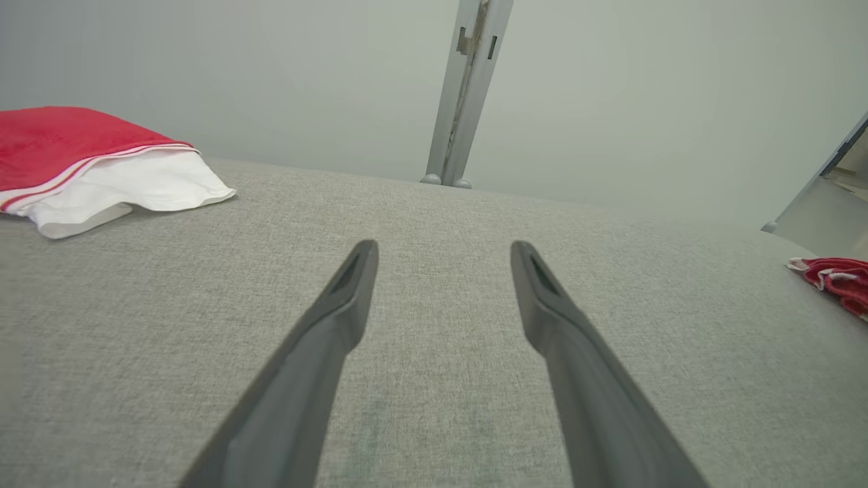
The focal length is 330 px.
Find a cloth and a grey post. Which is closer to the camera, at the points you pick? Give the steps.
Cloth: at (102, 170), depth ≈ 24.8 cm
Grey post: at (468, 87), depth ≈ 57.7 cm
Compare the depths: 24.8 < 57.7
Closer: cloth
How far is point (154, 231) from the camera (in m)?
0.213
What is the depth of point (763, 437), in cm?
17.5
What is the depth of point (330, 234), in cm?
24.3
